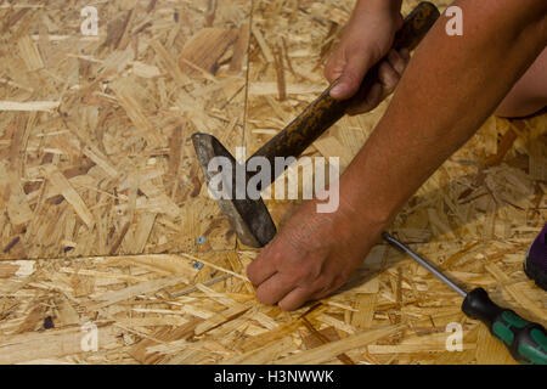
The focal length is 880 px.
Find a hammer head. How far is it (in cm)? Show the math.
Location: (233, 208)
Opposite edges: (197, 133), (264, 244)
Size in the image = √((264 − 197)² + (244 − 133)²) = 130 px
Real size ≈ 11.2 cm
Distance = focal length × real size / size in the image = 880 × 11.2 / 130 = 75.8 cm
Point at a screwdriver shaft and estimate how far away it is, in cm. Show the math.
Location: (423, 263)
Opposite edges: (382, 232), (466, 296)
Size in the image = √((466 − 382)² + (296 − 232)²) = 106 px
Real size ≈ 9.7 cm
Distance = focal length × real size / size in the image = 880 × 9.7 / 106 = 80.5 cm
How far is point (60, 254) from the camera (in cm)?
82.4
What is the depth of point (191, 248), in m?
0.826
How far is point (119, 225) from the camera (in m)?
0.844
